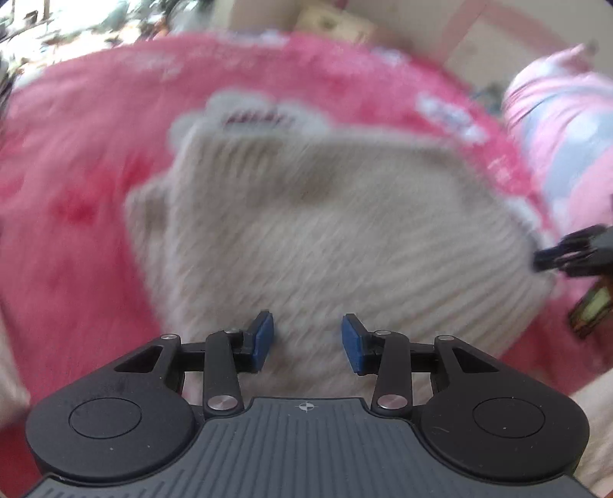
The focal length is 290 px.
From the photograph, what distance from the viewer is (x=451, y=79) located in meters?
1.067

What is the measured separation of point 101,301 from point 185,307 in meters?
0.084

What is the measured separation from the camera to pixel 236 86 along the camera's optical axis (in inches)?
16.14

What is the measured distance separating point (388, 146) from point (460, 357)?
0.894ft

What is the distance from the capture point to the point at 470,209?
32.1cm

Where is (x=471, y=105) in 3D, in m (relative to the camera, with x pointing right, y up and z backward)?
(0.647, 0.597, -0.902)

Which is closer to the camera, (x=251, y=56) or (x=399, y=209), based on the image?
(x=399, y=209)

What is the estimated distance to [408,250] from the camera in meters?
0.235

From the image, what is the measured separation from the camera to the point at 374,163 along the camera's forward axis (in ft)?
0.919

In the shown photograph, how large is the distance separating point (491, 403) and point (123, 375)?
0.097 m

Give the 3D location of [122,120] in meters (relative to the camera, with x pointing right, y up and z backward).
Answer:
(-0.247, 0.175, -0.286)

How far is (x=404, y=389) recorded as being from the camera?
0.220ft

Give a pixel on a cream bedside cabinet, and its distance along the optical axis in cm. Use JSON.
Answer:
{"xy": [333, 23], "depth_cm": 114.7}

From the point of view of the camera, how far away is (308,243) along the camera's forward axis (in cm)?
21.2

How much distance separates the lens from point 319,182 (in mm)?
246

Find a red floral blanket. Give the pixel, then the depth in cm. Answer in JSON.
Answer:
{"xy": [77, 172], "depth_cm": 22.2}

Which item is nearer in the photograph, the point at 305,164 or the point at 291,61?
the point at 305,164

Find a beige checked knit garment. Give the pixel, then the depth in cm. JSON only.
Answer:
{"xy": [326, 229], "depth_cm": 22.3}

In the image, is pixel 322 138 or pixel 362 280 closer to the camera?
pixel 362 280

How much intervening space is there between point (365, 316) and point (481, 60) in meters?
1.482
